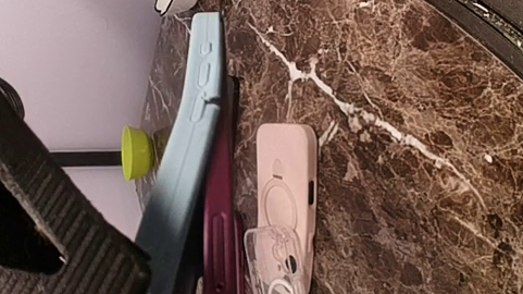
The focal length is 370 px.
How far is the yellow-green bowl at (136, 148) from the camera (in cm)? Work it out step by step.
Actual size ≈ 9.8 cm
Edge pixels: (137, 129), (137, 178)
Size in the image = 178 - 129 = 49 px
Depth = focal length * actual size / size in the image = 370 * 9.8 / 49 = 74.0 cm
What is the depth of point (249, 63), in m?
0.383
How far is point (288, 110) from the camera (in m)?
0.320
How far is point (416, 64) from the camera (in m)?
0.196
